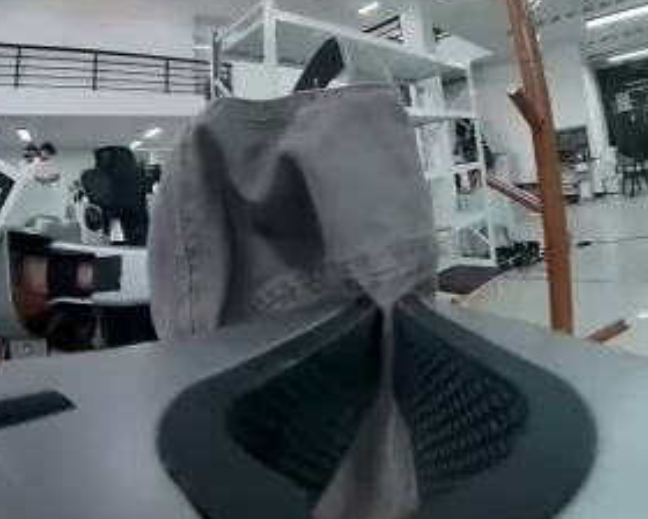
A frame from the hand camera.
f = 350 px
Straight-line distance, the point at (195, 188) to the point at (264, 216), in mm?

Estimated: 27 mm.

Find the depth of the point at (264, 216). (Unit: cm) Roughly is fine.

Around 12 cm.

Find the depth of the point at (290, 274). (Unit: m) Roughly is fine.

That's 0.13 m.

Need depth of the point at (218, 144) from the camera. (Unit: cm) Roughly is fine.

It's 12 cm away.

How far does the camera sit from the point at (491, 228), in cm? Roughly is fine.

I'd say 268 cm.

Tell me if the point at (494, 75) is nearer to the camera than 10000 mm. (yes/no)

Yes.

